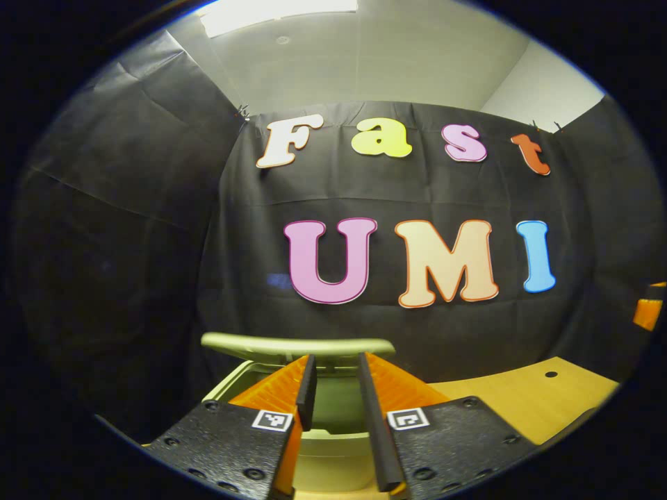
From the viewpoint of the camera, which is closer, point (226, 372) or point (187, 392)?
point (187, 392)

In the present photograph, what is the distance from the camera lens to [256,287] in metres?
0.775

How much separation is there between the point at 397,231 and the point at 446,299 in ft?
0.968

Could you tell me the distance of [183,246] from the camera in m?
0.634

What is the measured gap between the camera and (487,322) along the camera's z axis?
0.577 meters

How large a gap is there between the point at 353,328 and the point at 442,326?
293mm

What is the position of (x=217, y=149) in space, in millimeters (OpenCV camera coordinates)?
(-485, -478, 750)

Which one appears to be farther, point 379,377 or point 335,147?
point 335,147

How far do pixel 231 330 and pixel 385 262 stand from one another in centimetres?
65.5

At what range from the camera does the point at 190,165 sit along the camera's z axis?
2.030 feet

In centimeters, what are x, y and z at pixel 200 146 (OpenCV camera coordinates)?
(-50.7, -44.9, 64.5)

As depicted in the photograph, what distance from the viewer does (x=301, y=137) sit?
32.22 inches

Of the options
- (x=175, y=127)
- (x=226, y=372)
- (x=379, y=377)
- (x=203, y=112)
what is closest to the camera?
(x=379, y=377)

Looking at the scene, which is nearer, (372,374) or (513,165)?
(372,374)

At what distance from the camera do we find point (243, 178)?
83.3 cm

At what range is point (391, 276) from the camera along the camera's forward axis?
67.1 cm

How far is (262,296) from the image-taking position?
76.7 centimetres

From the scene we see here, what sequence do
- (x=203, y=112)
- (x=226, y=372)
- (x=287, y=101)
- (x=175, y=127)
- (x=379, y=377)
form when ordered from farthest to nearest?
(x=287, y=101) → (x=226, y=372) → (x=203, y=112) → (x=175, y=127) → (x=379, y=377)

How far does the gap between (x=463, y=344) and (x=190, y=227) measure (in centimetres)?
104.4

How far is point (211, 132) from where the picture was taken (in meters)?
0.687

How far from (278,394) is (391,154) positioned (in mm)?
857

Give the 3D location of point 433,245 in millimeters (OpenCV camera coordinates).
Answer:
(319, -18, 657)

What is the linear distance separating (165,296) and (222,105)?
3.014 feet
